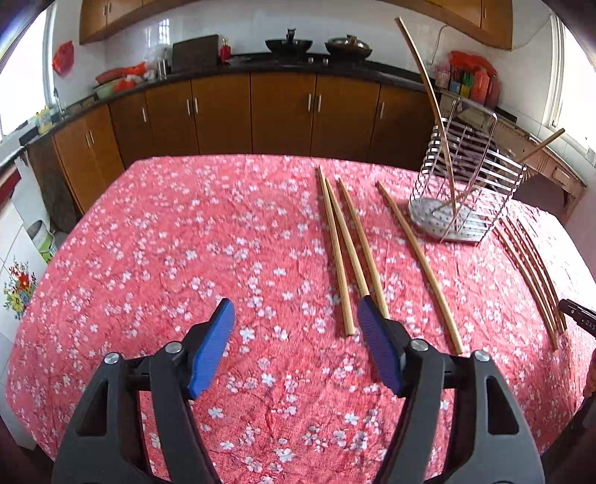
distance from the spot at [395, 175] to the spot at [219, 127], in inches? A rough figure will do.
About 50 inches
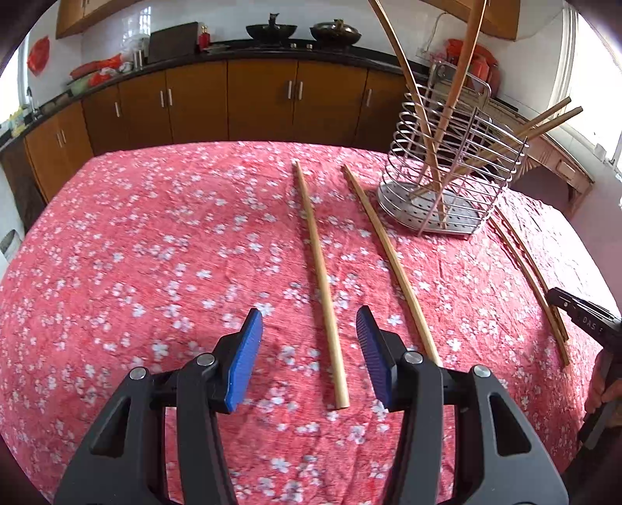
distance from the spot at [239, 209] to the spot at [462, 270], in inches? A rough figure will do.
About 9 inches
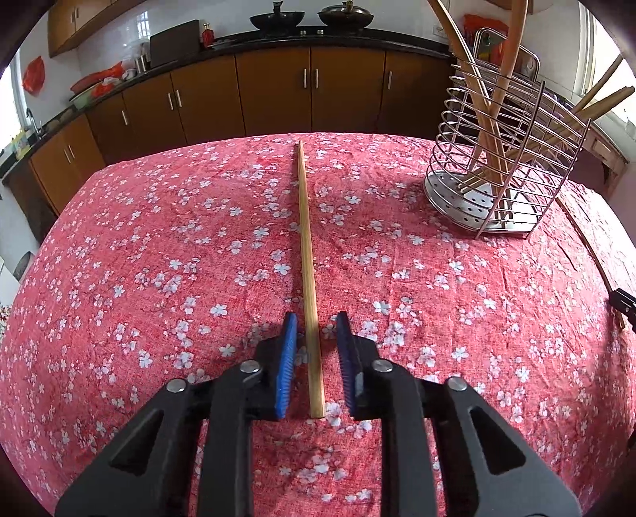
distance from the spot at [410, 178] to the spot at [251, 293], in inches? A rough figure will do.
About 7 inches
